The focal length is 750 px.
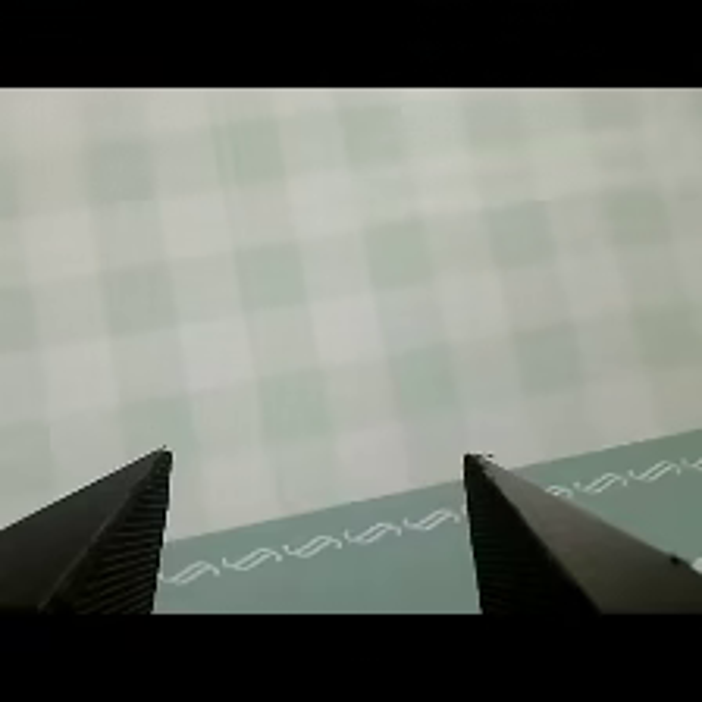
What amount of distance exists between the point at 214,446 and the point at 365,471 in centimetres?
8.6

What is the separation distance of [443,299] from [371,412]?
0.268 ft

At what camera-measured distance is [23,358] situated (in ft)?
1.386

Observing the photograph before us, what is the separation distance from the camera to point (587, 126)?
1.578 ft

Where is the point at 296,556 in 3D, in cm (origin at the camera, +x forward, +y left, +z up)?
(41.8, 1.7, -10.7)

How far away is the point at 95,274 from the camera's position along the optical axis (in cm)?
43.5

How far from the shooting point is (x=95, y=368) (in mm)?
426

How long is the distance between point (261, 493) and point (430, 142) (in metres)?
0.238

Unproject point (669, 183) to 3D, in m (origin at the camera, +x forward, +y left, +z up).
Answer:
(0.480, -0.218, 0.115)

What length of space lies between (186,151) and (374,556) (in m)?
0.262

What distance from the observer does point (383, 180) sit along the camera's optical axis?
0.462 metres

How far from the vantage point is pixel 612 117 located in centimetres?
48.4

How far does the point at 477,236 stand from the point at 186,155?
0.601ft

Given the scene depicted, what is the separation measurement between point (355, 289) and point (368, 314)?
0.017 m

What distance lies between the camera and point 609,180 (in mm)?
477

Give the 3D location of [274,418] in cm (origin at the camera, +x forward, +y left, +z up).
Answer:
(43.0, 3.0, -3.1)

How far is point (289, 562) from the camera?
16.42 inches

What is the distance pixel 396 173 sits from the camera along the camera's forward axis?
1.519ft
